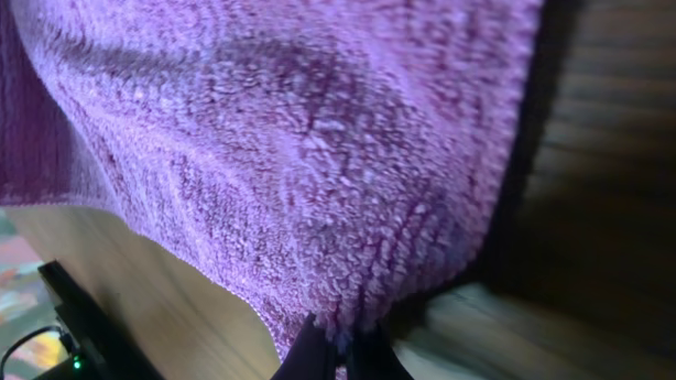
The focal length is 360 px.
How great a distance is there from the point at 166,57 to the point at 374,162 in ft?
0.269

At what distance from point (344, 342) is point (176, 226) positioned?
0.102 metres

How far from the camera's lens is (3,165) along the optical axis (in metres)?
0.183

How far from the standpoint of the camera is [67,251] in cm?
36.8

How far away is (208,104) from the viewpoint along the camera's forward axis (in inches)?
4.08

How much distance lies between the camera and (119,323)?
32.3cm

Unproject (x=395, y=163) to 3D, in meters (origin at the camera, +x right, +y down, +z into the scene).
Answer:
(0.012, -0.005, 0.074)

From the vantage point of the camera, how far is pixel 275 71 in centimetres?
8.6

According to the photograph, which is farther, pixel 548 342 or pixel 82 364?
pixel 82 364

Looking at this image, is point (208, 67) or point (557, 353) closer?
point (557, 353)

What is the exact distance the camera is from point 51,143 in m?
0.188

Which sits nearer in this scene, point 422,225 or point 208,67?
point 422,225

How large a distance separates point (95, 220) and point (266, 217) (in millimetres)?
213

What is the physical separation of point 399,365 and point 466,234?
1.10 inches

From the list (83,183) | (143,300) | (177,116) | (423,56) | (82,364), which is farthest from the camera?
(82,364)

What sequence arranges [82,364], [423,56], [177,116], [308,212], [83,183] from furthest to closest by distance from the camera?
[82,364], [83,183], [177,116], [308,212], [423,56]

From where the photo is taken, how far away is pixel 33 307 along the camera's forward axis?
3.235 feet

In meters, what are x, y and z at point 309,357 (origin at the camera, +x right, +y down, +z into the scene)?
(-0.005, 0.030, 0.065)

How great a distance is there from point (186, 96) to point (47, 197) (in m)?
0.149

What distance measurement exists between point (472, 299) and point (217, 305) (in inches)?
4.92

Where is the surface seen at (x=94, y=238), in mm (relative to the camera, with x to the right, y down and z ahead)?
(-188, 37, 270)

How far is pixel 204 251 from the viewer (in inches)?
5.31

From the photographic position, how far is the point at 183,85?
10.8 centimetres
